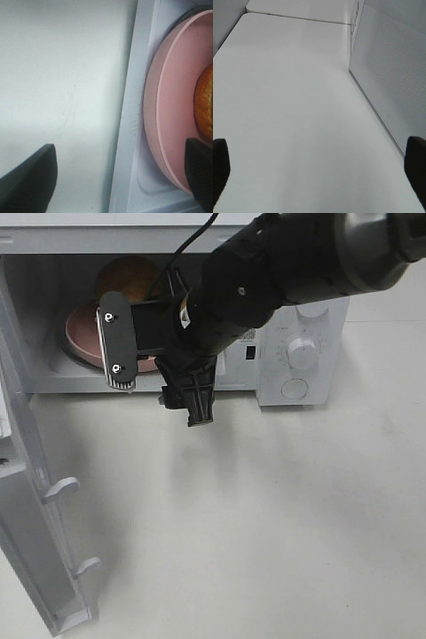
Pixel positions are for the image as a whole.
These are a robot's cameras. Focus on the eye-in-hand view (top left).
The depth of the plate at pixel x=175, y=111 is 0.26 m.
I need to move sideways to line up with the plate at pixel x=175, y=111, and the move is 0.07 m right.
